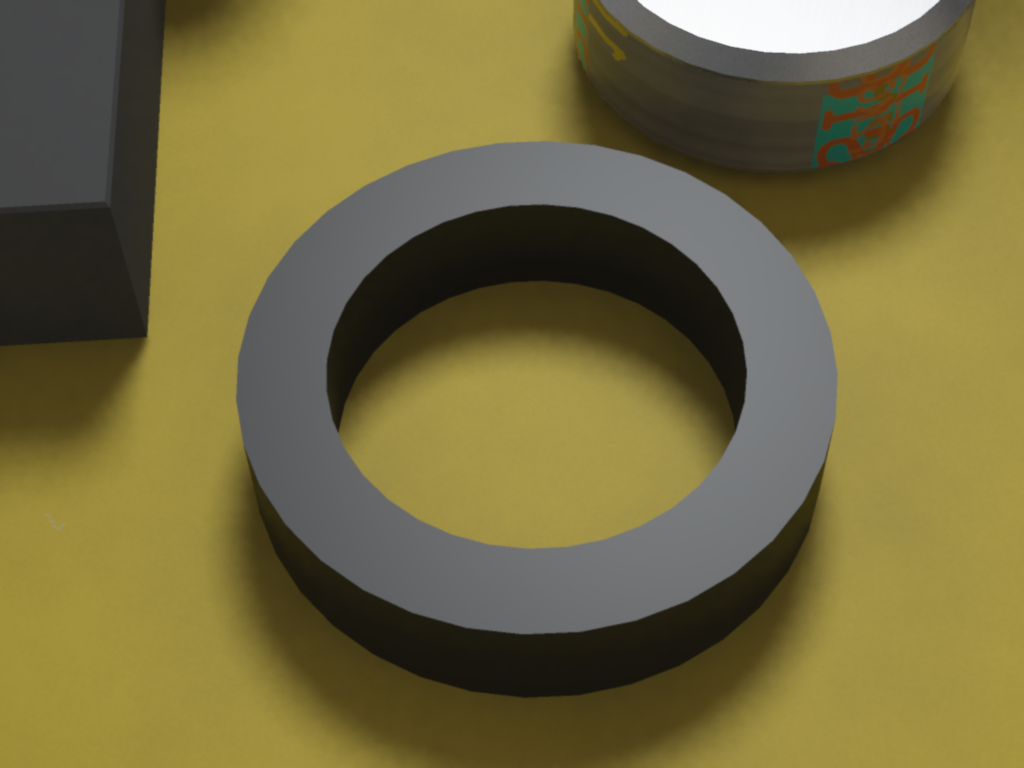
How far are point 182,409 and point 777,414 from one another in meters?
0.115

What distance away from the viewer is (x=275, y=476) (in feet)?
1.102

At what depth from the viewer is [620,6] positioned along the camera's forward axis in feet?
1.273

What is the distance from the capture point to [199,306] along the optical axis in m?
0.387

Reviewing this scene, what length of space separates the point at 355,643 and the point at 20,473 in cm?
7.5

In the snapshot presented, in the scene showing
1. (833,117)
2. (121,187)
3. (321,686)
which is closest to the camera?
(321,686)

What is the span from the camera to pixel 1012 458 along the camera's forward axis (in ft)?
1.194

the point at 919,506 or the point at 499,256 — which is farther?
the point at 499,256

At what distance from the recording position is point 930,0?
1.261 feet

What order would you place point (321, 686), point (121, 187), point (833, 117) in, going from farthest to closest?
point (833, 117), point (121, 187), point (321, 686)

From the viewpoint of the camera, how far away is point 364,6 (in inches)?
17.14

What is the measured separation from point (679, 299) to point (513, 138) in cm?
6.1

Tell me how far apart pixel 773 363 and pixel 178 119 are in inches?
5.81

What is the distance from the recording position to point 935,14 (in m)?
0.384

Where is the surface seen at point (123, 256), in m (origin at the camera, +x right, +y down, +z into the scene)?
(-0.073, -0.024, 0.361)

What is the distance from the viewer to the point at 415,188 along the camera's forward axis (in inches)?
14.68

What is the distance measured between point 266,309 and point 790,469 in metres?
0.100

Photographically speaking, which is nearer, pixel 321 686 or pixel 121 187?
pixel 321 686

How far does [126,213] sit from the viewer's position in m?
0.367

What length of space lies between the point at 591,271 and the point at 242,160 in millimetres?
81

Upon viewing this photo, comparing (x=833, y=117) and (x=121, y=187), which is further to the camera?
(x=833, y=117)

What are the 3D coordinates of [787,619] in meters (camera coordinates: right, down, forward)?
(0.049, 0.042, 0.345)

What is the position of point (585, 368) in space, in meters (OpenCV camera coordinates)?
(0.014, -0.003, 0.377)
